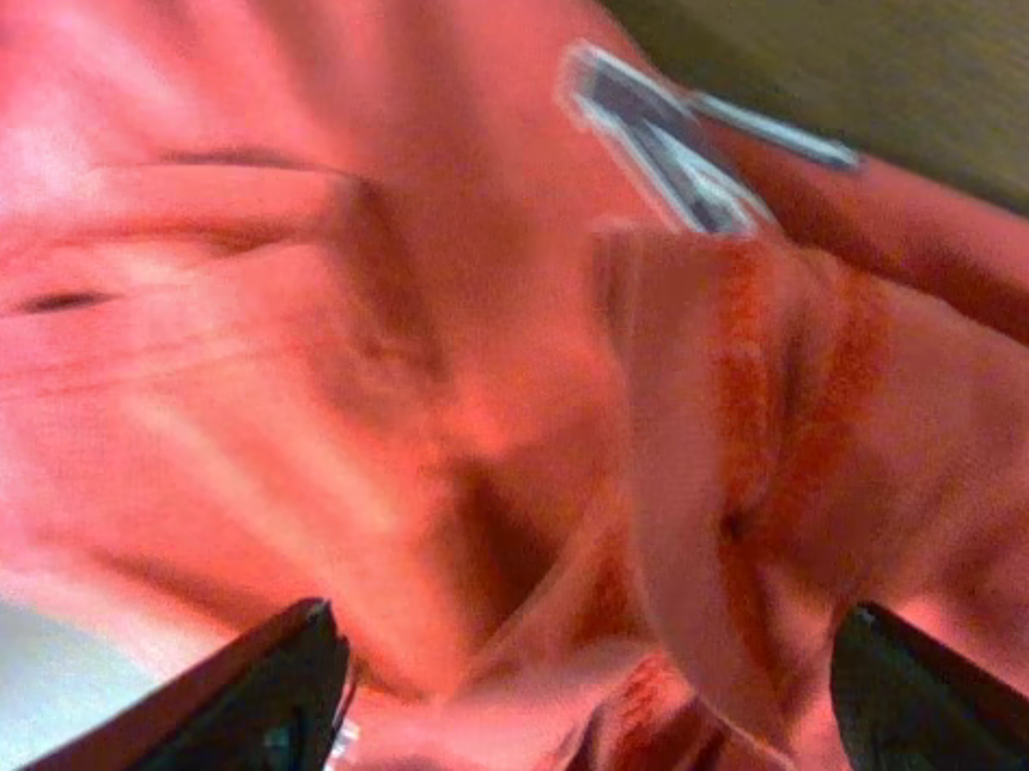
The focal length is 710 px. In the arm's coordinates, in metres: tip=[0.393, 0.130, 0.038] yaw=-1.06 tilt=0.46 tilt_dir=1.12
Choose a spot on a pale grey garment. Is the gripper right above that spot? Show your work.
Pale grey garment: at (11, 683)
Going straight down, the gripper lands at: (623, 581)
Offset right in the picture ≈ -0.193 m
Offset up in the picture ≈ -0.062 m
Picture right, in the arm's axes = (cos(yaw), sin(yaw)) = (cos(-1.06), sin(-1.06)) = (0.489, -0.872)
Picture up, in the arm's axes = (-sin(yaw), cos(yaw)) = (0.872, 0.489)
Move = offset right × picture right + offset up × picture up = -0.193 × (0.489, -0.872) + (-0.062) × (0.872, 0.489) = (-0.148, 0.138) m
Goal = tip + move = (0.393, 0.130) + (-0.148, 0.138) = (0.245, 0.268) m
Distance to move = √((-0.148)² + 0.138²) = 0.202 m
Lined up (within 0.02 m)? 0.202 ≥ 0.02, so no
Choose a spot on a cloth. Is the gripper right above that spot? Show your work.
Cloth: at (378, 337)
Going straight down, the gripper lands at: (623, 581)
Offset right in the picture ≈ -0.050 m
Offset up in the picture ≈ 0.040 m
Picture right, in the arm's axes = (cos(yaw), sin(yaw)) = (cos(-1.06), sin(-1.06)) = (0.489, -0.872)
Picture up, in the arm's axes = (-sin(yaw), cos(yaw)) = (0.872, 0.489)
Move = offset right × picture right + offset up × picture up = -0.050 × (0.489, -0.872) + 0.040 × (0.872, 0.489) = (0.010, 0.063) m
Goal = tip + move = (0.393, 0.130) + (0.010, 0.063) = (0.403, 0.193) m
Distance to move = √(0.010² + 0.063²) = 0.064 m
Lined up (within 0.02 m)? 0.064 ≥ 0.02, so no
